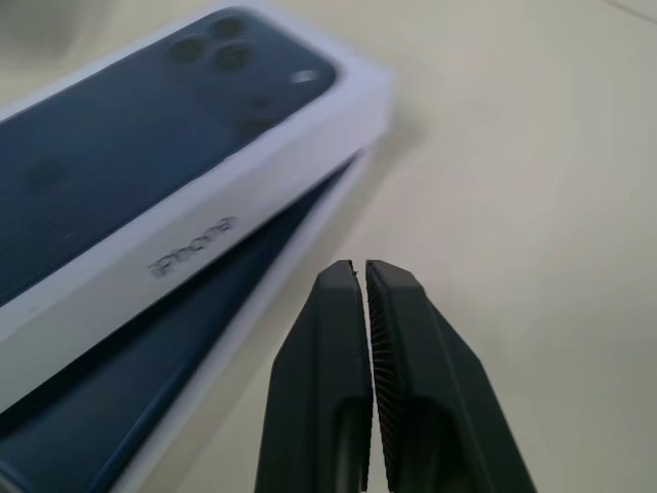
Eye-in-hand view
**Question:** Looking at this photo, what's the depth of the spot at pixel (269,281)? Answer in centimetres. No need to be exact. Write numbers in words.
**Answer:** Fourteen centimetres

**Question:** Looking at this photo, what's the depth of the spot at pixel (356,347)? Answer in centimetres. No need to be exact. Write numbers in words.
**Answer:** Six centimetres

**Question:** Looking at this photo, what's the depth of the spot at pixel (411,331)? Answer in centimetres. No need to be exact. Write numbers in words.
**Answer:** Seven centimetres

**Question:** Looking at this photo, what's the depth of the spot at pixel (270,15)? Answer in centimetres. No need to be exact. Write numbers in words.
**Answer:** Fifteen centimetres

**Question:** Looking at this photo, what's the depth of the spot at pixel (286,363)? Answer in centimetres. No need to be exact. Write numbers in words.
**Answer:** Six centimetres

**Question:** Looking at this photo, what's the depth of the spot at pixel (53,260)? Answer in centimetres. No need to be exact. Write numbers in words.
**Answer:** Eleven centimetres

**Question:** The spot at pixel (270,15) and the spot at pixel (286,363): distance? Answer in centimetres. No need to be exact. Write numbers in words.
**Answer:** Fourteen centimetres

**Question:** Find the depth of the spot at pixel (360,243). Answer in centimetres. No need to be exact. Write numbers in words.
**Answer:** Sixteen centimetres

